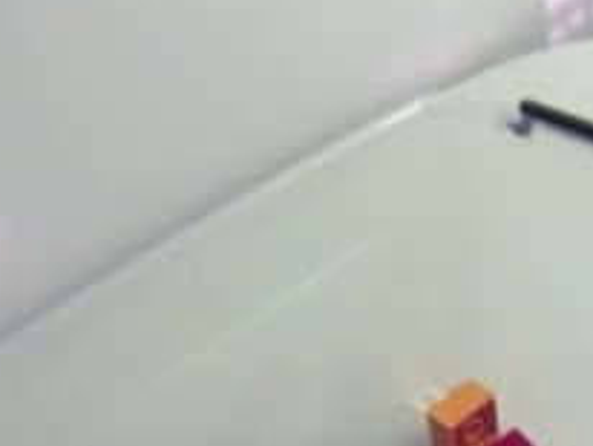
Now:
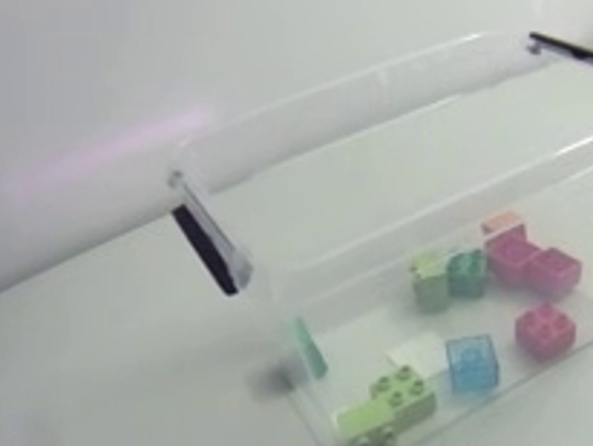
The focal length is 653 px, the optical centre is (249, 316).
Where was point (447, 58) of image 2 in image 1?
[366, 159]
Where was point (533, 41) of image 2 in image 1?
[521, 116]
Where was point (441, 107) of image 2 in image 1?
[359, 251]
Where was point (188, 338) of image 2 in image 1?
out of view
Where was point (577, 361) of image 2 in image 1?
out of view
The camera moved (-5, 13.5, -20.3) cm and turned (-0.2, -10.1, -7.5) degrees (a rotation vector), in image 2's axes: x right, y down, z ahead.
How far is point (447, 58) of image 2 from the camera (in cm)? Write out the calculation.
Match in image 1: (366, 159)
Lens distortion: too large to triangulate
Depth: about 43.4 cm
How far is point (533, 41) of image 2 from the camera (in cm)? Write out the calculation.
Match in image 1: (521, 116)
Lens distortion: too large to triangulate
Depth: about 40.3 cm
